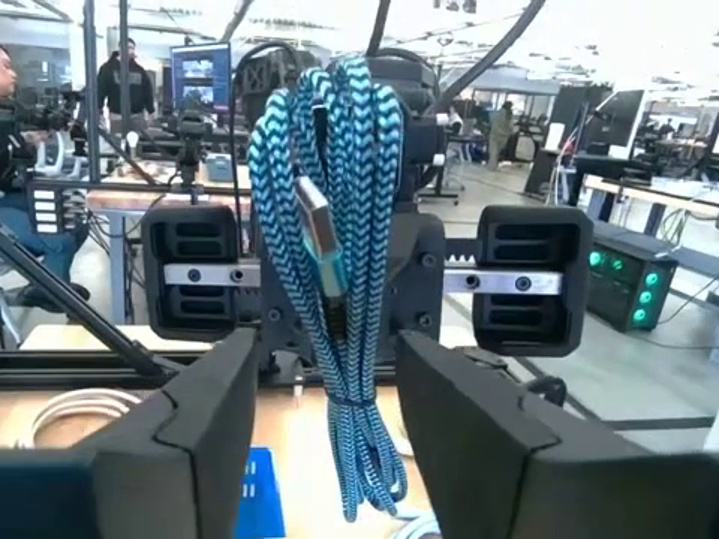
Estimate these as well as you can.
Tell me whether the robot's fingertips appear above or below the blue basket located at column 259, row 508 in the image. In the image, the robot's fingertips are above the blue basket located at column 259, row 508.
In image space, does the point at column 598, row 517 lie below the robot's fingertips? Yes.
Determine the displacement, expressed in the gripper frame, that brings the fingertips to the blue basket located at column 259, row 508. 3.6cm left, 29.8cm down and 23.8cm forward to get there.
